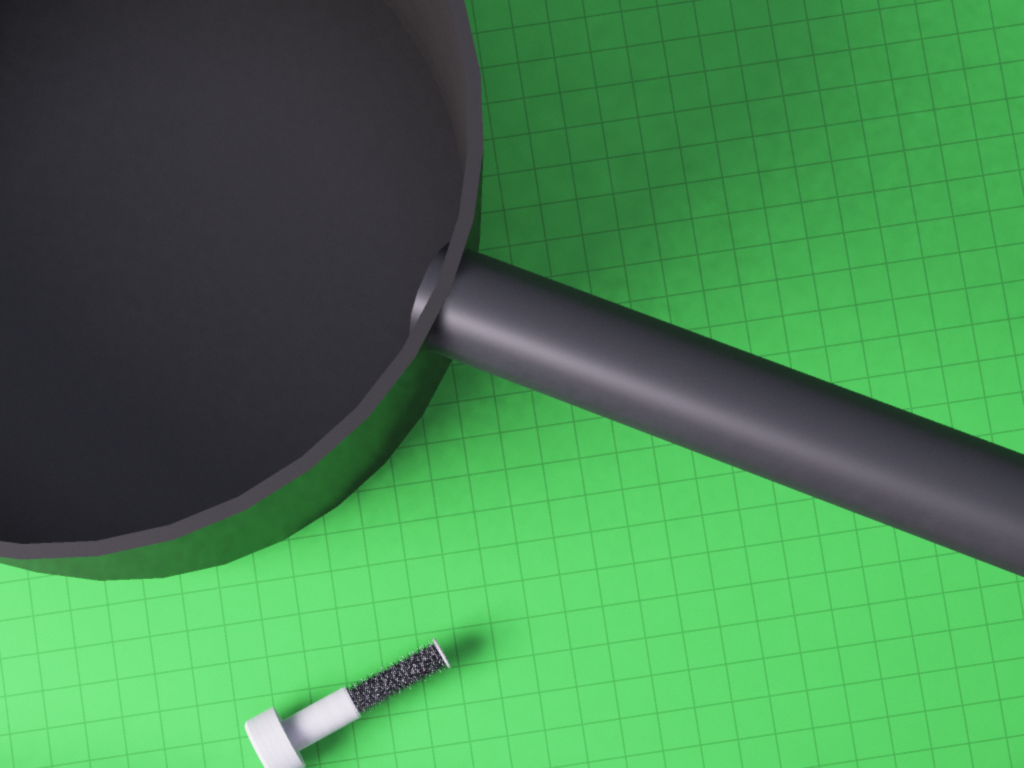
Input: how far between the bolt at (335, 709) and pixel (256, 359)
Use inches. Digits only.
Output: 3.2
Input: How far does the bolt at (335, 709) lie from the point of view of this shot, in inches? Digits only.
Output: 23.8
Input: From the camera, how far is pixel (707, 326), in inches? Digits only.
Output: 24.7
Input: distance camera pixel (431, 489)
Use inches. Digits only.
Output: 24.6
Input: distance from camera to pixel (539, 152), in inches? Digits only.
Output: 25.0
